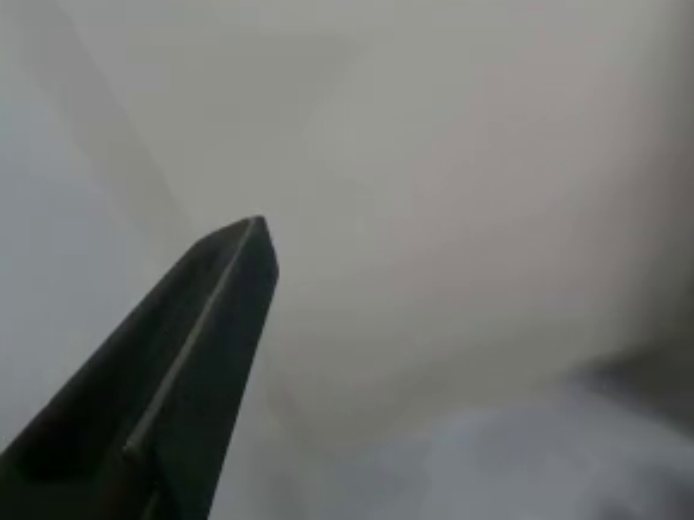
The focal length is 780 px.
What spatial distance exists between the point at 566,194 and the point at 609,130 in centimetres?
6.1

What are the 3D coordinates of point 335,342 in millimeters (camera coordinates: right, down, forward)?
(-7, 65, 628)

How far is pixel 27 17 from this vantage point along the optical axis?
38.0cm

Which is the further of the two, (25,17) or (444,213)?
(444,213)

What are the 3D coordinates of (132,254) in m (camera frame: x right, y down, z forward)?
(-0.122, -0.003, 0.492)

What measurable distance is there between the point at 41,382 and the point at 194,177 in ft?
0.498

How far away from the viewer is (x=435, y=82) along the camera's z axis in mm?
451

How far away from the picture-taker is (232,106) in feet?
1.438

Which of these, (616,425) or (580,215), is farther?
(616,425)

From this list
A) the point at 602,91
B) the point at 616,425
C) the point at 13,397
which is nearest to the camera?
the point at 13,397

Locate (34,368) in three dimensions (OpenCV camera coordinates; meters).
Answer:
(-0.131, 0.047, 0.366)

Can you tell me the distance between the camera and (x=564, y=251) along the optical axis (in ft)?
1.978

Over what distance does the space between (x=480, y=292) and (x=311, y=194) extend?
190 millimetres

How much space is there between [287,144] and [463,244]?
0.556 ft

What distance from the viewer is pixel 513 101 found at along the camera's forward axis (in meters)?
0.473

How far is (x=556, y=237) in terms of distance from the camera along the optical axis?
0.588m

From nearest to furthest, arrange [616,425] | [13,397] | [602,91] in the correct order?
[13,397], [602,91], [616,425]

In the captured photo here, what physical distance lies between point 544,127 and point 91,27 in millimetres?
265

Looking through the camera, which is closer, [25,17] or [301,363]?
[25,17]

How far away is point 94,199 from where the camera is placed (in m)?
0.458

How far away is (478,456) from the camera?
92.6cm

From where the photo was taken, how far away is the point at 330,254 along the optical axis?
0.547 metres

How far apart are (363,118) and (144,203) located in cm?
13.5
